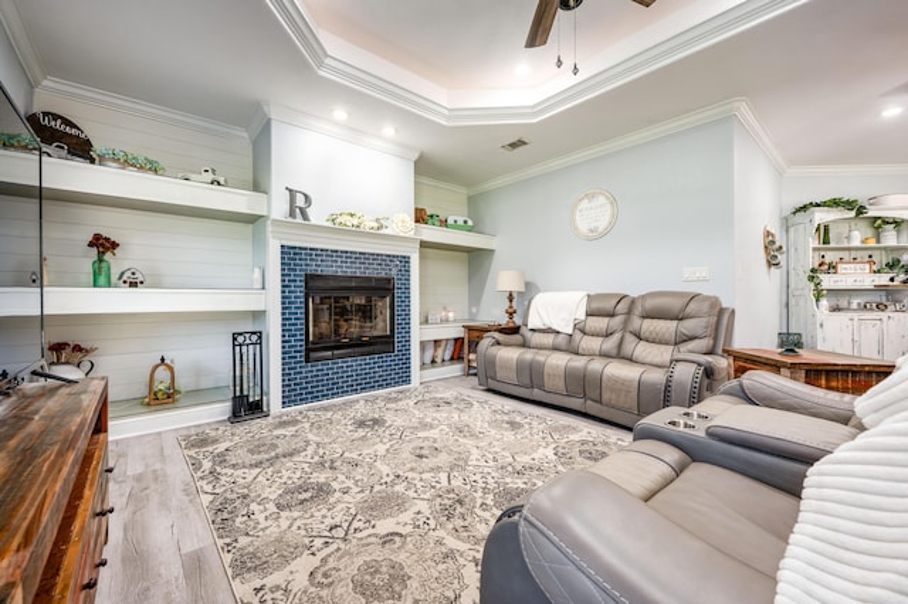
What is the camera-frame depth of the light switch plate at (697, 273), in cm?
340.6
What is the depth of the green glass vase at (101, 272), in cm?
286.9
